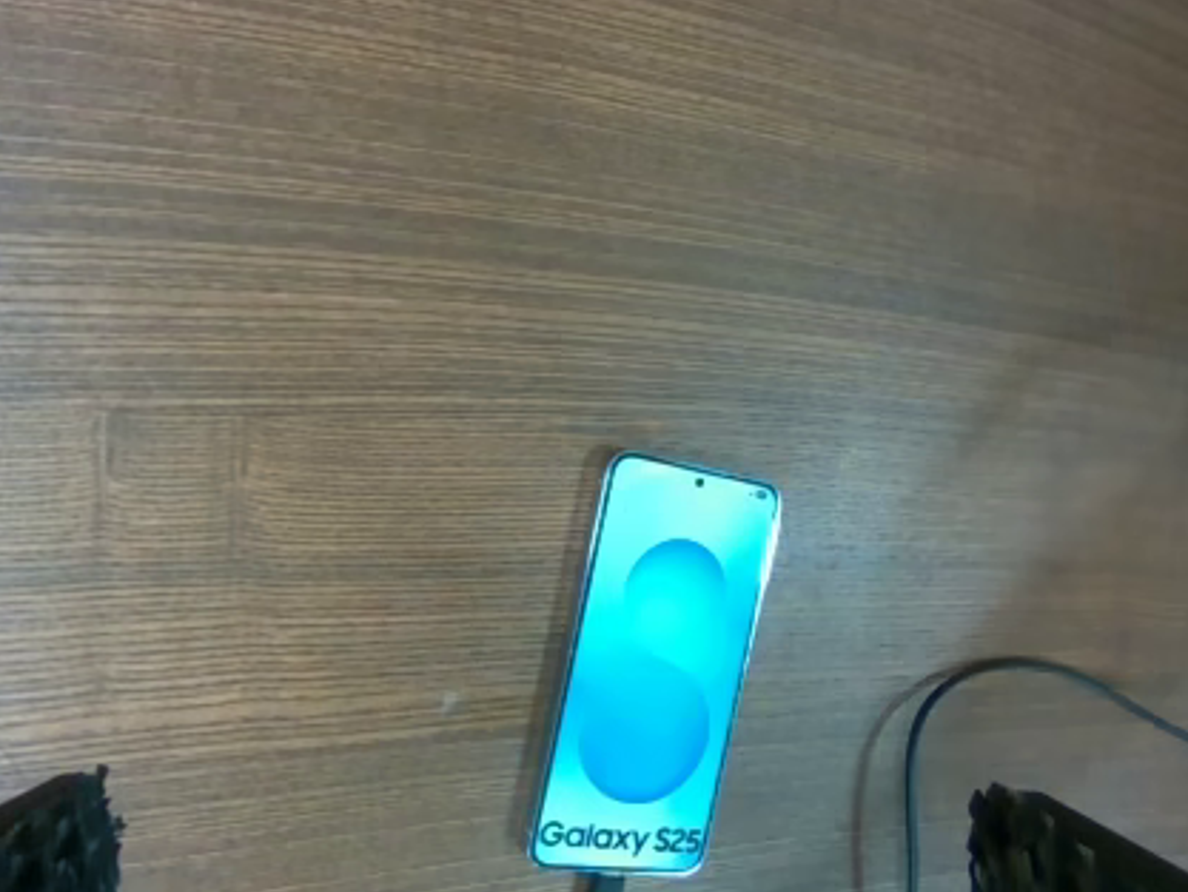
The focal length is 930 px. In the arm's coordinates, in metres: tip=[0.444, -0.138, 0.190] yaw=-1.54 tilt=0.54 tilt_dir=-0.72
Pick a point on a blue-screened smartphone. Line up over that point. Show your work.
Blue-screened smartphone: pixel (685, 531)
Spot straight below the gripper: (307, 568)
Gap right in the picture ≈ 0.127 m
Gap up in the picture ≈ 0.008 m
Picture right, in the arm's axes = (cos(yaw), sin(yaw)) = (cos(-1.54), sin(-1.54)) = (0.031, -1.000)
Picture up, in the arm's axes = (-sin(yaw), cos(yaw)) = (1.000, 0.031)
Move = gap right × picture right + gap up × picture up = 0.127 × (0.031, -1.000) + 0.008 × (1.000, 0.031) = (0.012, -0.127) m
Goal = tip + move = (0.444, -0.138) + (0.012, -0.127) = (0.456, -0.265) m
Distance to move = √(0.012² + (-0.127)²) = 0.128 m
Lined up already (within 0.02 m)? 0.128 ≥ 0.02, so no
